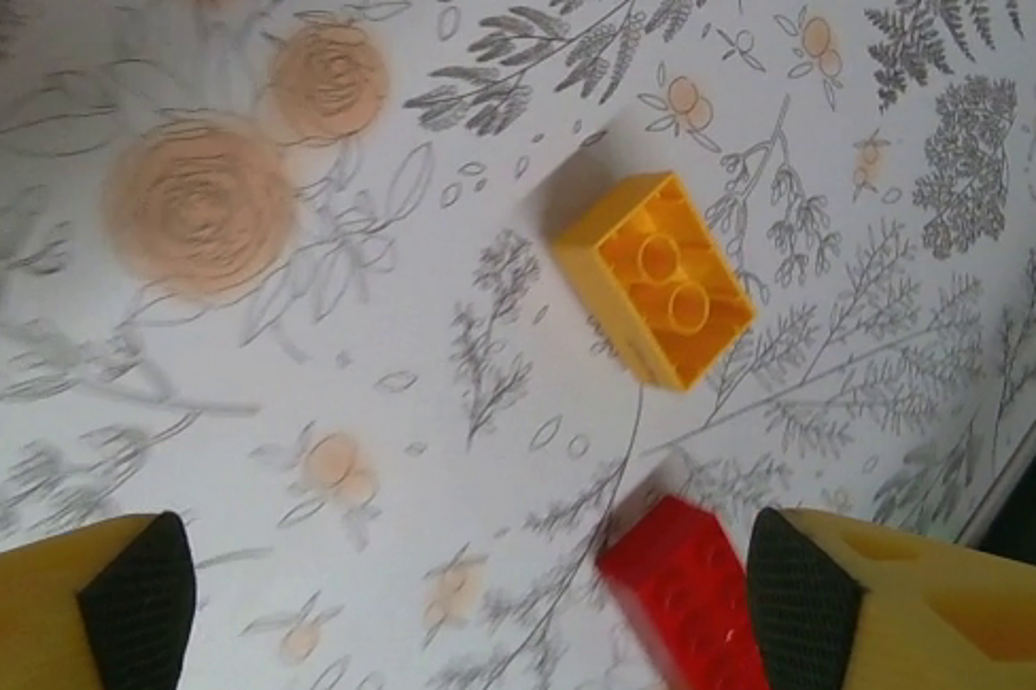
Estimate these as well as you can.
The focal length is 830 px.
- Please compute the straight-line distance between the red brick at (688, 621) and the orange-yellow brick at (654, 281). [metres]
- Roughly 0.091 metres in a straight line.
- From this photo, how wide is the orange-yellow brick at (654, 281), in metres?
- I'd estimate 0.036 metres.
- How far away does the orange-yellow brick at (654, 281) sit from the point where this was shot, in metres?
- Approximately 0.206 metres.
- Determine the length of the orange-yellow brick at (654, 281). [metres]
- around 0.051 metres
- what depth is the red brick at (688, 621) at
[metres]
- About 0.216 metres.
